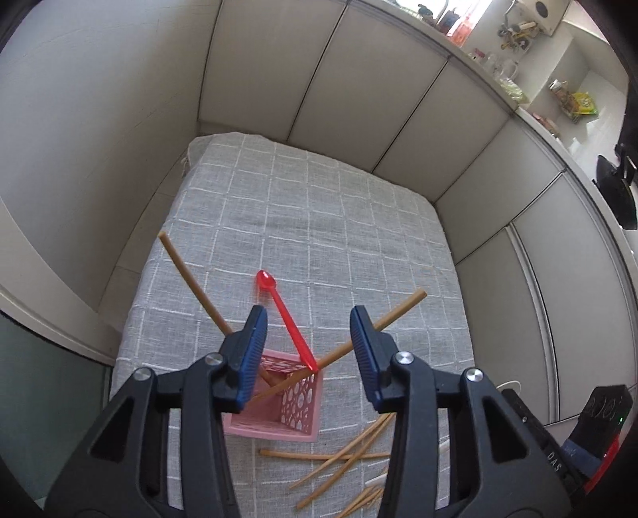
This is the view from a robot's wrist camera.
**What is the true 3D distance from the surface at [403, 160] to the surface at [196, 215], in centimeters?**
Around 89.9cm

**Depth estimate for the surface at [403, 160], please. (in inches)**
Around 37.2in

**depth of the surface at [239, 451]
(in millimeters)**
Around 197mm

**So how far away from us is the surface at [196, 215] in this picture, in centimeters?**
Around 34.2cm

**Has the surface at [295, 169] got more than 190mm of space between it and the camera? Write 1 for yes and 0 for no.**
1

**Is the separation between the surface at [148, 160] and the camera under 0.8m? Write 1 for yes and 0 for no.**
1

